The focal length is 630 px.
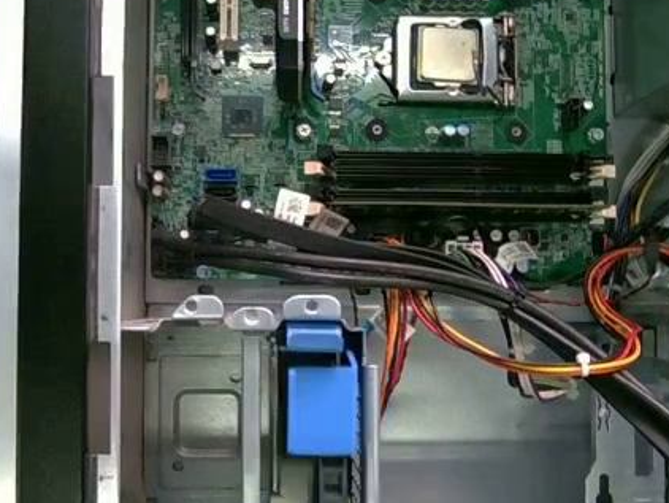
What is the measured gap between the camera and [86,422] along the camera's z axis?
0.164 metres

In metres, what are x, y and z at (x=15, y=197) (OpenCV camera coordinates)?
(-0.177, -0.030, 0.336)

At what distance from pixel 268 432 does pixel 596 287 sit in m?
0.195

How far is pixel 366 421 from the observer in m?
0.197

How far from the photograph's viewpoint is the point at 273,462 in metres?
0.187

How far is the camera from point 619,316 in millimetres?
297

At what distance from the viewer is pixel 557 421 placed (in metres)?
0.352

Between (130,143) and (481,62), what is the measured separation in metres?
0.187

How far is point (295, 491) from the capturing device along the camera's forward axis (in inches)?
7.37

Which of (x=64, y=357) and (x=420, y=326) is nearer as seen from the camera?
(x=64, y=357)

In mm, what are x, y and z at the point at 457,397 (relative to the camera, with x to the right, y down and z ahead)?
(67, 81, 348)

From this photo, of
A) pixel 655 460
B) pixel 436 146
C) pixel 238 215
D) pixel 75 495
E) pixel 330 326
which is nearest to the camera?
pixel 75 495

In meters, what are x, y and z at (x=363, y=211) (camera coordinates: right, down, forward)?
(0.014, -0.019, 0.316)

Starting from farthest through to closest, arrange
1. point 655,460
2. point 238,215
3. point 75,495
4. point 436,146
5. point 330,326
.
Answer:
point 436,146 → point 655,460 → point 238,215 → point 330,326 → point 75,495

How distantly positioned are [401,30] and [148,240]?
0.174 metres

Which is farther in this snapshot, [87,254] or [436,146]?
[436,146]

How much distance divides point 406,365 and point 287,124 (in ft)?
0.478

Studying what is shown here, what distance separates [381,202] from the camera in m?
0.320

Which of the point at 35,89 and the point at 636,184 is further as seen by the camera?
the point at 636,184

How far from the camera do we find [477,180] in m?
0.332

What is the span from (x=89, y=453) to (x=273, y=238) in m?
0.122

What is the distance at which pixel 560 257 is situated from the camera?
0.345 metres

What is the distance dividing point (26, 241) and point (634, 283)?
11.60 inches
